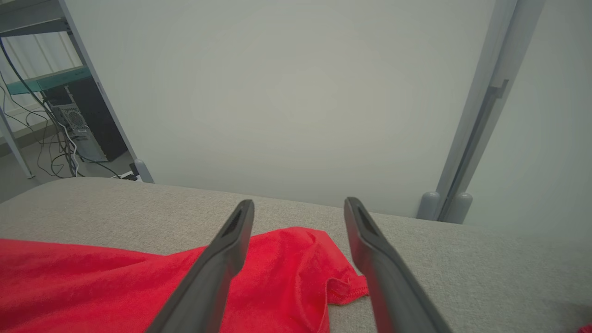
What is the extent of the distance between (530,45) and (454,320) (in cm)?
45.9

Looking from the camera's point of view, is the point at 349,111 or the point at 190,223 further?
the point at 349,111

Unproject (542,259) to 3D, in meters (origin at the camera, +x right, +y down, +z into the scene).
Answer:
(0.260, 0.079, 0.231)

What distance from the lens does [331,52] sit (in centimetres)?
40.1

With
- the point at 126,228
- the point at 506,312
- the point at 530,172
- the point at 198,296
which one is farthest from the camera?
the point at 530,172

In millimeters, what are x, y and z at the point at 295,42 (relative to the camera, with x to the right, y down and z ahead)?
(-1, -252, 404)

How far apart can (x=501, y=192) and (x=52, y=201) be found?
895 mm

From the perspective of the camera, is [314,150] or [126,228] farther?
[314,150]

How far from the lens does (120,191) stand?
40.6 centimetres

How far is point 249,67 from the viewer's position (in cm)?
44.6

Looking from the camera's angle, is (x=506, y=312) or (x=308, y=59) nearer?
(x=506, y=312)

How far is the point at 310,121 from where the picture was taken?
1.598 ft

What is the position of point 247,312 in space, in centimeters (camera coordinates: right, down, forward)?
(-4.4, 11.5, 20.6)

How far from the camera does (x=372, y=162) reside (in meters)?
0.51

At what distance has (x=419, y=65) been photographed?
15.22 inches

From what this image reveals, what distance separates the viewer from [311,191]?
58.8 centimetres

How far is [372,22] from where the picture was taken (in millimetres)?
365

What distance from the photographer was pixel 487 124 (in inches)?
16.28

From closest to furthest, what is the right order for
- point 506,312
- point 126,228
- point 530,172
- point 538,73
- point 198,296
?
point 198,296 → point 506,312 → point 126,228 → point 538,73 → point 530,172

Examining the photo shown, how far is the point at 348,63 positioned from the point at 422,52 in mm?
121

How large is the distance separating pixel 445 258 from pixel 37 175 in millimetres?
2041

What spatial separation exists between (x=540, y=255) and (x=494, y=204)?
34.6cm

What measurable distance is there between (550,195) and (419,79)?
407 mm
